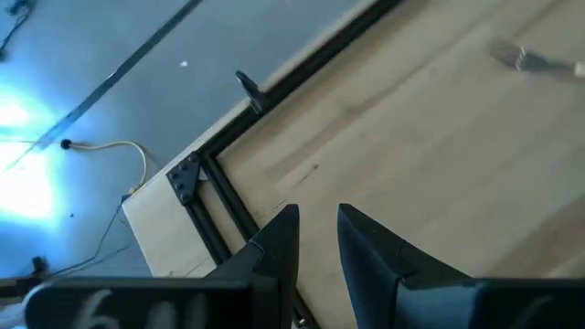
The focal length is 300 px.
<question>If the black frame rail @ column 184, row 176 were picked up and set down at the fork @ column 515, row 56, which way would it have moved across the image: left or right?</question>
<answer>right</answer>
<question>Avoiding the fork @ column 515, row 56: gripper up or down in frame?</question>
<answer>down</answer>
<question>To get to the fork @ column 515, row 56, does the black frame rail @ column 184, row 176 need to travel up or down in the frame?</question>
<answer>up</answer>
